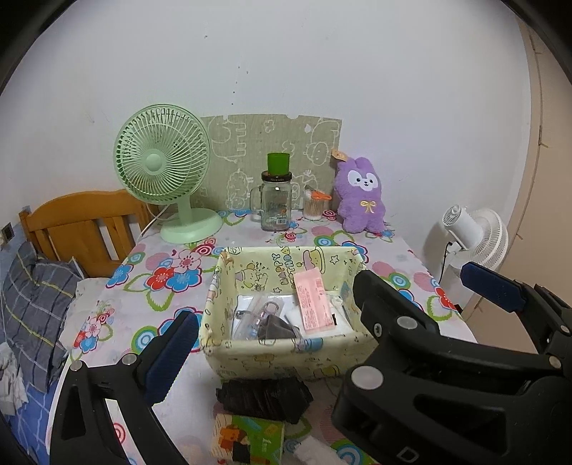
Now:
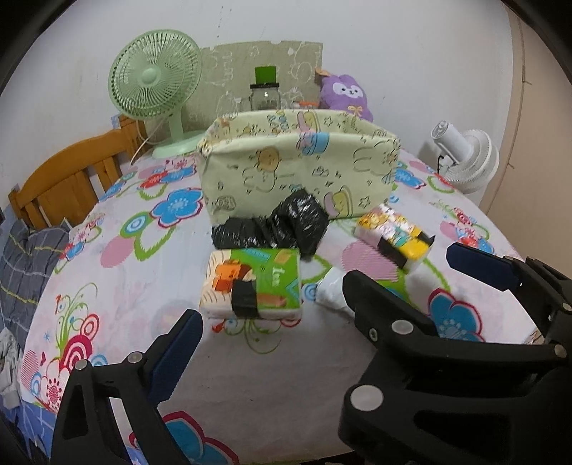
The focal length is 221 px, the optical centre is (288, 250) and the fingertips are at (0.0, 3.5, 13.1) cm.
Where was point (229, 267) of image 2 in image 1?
[230, 431]
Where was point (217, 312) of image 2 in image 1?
[222, 459]
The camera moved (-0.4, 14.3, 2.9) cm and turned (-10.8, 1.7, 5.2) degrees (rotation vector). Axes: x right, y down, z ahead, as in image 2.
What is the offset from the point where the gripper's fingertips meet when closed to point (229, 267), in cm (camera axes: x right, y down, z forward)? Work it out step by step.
Same point in image 1: (230, 431)
Lens distortion: too large to triangulate
Depth ~ 16.4 cm
Right of the camera ~ -4.5 cm
Down from the camera ~ 1.4 cm
From the fingertips = (right, down, depth) - fingertips = (-4.5, 1.4, 16.4) - (0.0, 3.5, 13.1) = (-4.5, -2.1, 3.3) cm
Between the fingers? no
